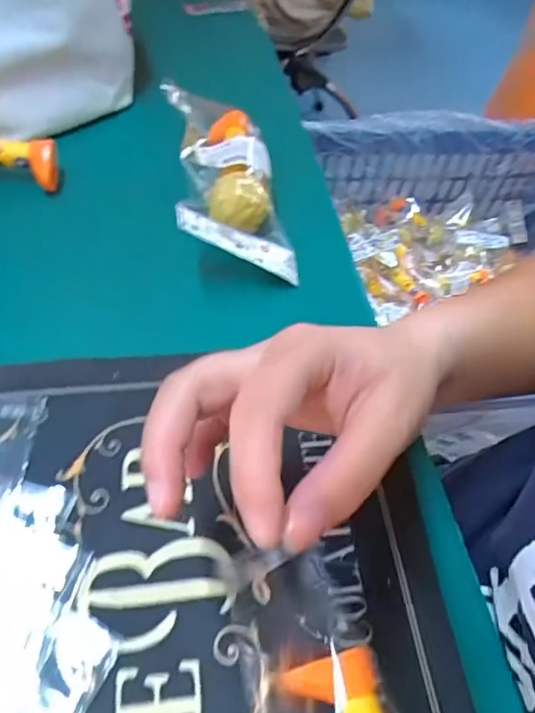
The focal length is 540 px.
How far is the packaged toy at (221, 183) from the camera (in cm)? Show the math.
Edges: (163, 83), (296, 286)
Real span ≈ 18.6 cm
Span in pixels = √((296 − 163)² + (286 − 83)²) = 243 px
Distance = focal length × real span ÷ span in pixels = 540 × 18.6 ÷ 243 = 41.3 cm
